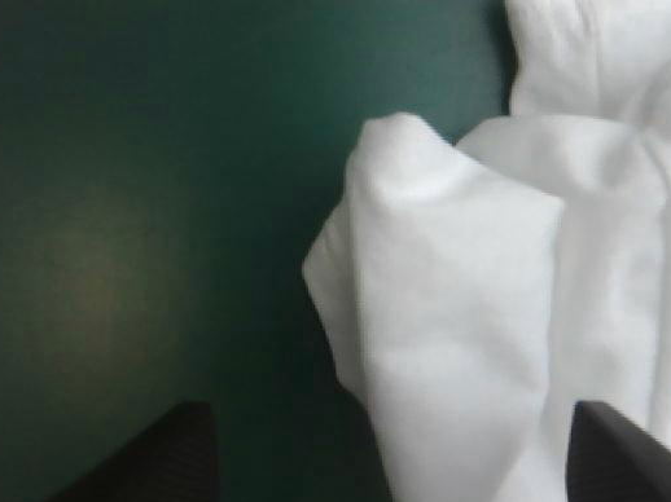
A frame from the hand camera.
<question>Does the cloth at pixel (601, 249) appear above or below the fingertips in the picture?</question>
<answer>Above</answer>
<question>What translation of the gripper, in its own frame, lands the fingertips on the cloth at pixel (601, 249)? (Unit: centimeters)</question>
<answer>Right: 5.1 cm, up: 2.3 cm and forward: 5.0 cm</answer>
